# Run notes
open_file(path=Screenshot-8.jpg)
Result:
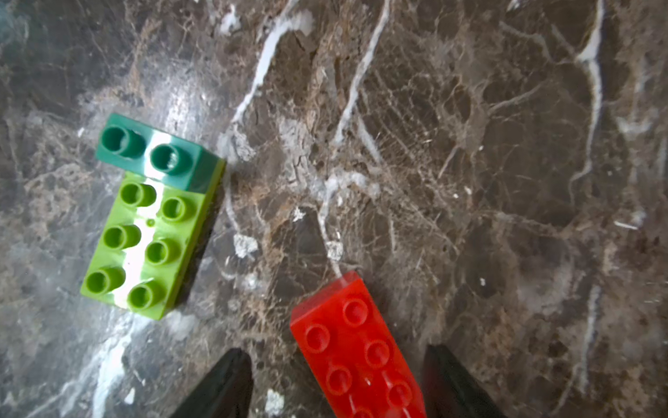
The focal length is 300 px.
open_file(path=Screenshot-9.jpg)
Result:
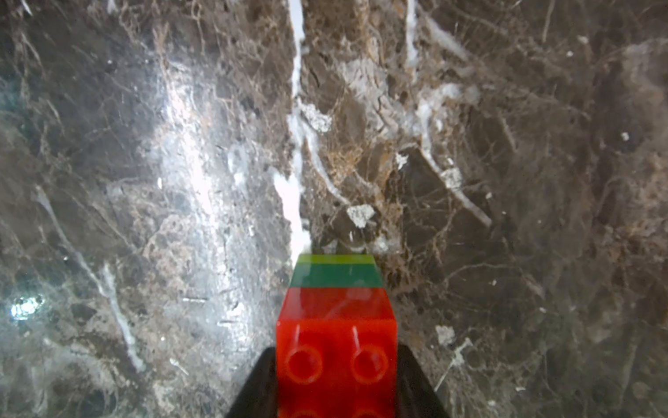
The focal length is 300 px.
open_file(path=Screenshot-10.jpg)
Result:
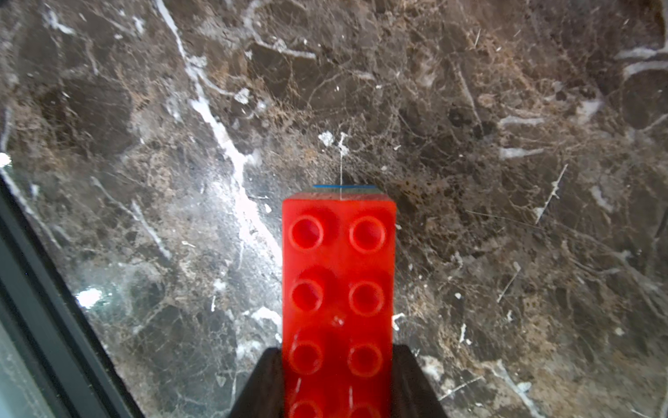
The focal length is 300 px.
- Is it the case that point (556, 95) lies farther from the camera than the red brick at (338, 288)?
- yep
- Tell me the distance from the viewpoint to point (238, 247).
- approx. 203 millimetres
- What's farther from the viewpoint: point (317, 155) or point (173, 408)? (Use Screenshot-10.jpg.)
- point (173, 408)
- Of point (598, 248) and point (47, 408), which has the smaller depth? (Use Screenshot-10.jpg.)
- point (598, 248)
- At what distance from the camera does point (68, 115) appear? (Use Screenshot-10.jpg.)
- approx. 220 millimetres
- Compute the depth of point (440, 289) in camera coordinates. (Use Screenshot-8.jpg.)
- approx. 138 millimetres
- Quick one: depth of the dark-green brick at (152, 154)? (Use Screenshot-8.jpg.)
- approx. 97 millimetres
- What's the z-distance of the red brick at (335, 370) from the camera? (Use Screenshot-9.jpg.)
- approx. 82 millimetres
